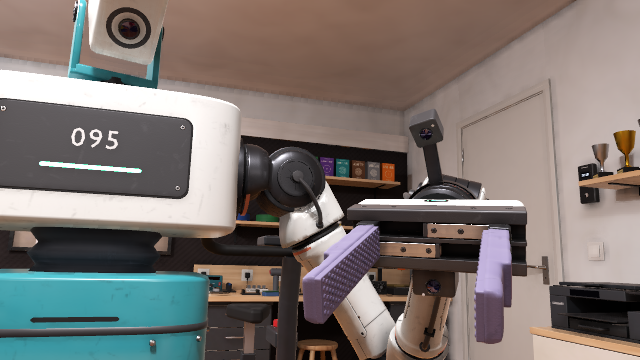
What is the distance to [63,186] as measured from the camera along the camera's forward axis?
1.573ft

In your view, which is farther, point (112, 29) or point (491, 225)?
point (112, 29)

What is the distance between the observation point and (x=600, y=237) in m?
2.137

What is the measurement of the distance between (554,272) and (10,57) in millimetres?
3805

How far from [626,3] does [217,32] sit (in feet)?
7.151

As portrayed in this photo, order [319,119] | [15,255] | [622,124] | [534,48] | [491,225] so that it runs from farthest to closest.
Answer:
[319,119] → [15,255] → [534,48] → [622,124] → [491,225]

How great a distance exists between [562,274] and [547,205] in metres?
0.374

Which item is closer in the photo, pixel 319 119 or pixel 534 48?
pixel 534 48

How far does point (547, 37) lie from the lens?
255.4cm

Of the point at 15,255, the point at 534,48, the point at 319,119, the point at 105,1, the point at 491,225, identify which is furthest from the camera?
the point at 319,119

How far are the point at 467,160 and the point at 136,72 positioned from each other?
2.541 meters

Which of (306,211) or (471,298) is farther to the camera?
(471,298)

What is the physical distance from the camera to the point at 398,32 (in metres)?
2.756

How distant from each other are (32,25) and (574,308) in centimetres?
327.9

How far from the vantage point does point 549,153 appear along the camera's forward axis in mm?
2456

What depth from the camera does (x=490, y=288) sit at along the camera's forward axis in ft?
0.654

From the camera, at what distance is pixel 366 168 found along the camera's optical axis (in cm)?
366.9

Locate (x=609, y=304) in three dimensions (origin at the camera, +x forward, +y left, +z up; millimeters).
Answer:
(1825, -1167, -502)

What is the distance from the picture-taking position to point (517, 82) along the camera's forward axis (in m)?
2.759

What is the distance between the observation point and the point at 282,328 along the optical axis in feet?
3.720

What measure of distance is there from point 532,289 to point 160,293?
8.127 feet

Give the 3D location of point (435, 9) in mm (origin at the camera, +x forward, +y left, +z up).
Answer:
(2498, -637, 941)

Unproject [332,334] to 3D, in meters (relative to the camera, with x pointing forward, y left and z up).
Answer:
(3.572, -0.099, -1.219)
